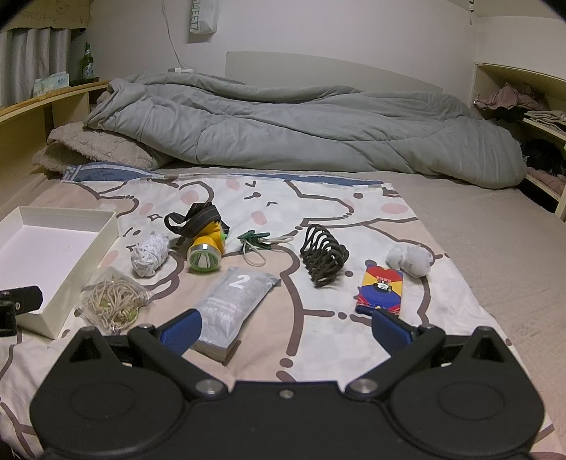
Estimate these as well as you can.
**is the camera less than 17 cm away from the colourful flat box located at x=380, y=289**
No.

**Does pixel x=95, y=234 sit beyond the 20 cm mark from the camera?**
Yes.

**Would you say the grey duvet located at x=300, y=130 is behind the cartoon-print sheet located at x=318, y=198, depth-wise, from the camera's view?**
Yes.

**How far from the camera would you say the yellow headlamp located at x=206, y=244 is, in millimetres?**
About 365 mm.

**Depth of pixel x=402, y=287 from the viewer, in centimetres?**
About 35.7 cm.

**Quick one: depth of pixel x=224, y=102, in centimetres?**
About 85.1 cm.

